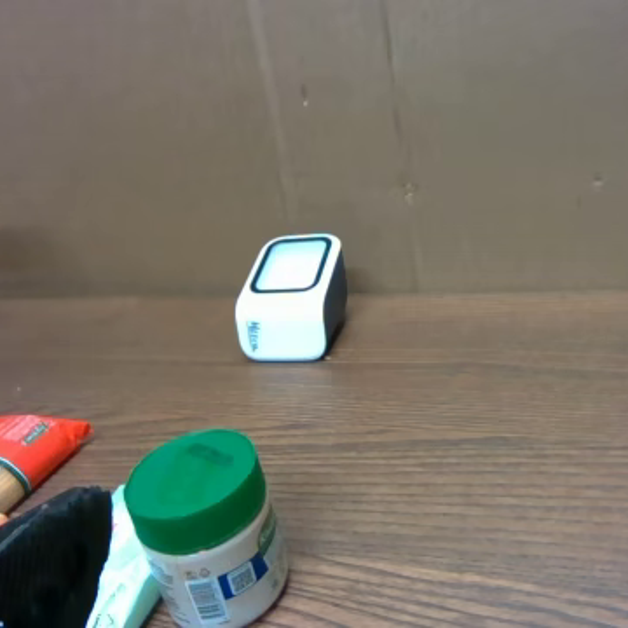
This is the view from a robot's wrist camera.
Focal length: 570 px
1. Which image direction, left or right, takes a centred tool away from the jar?
Right.
2. If the robot shifts sideways to the camera's left, does it go away from or toward the jar?
Toward.
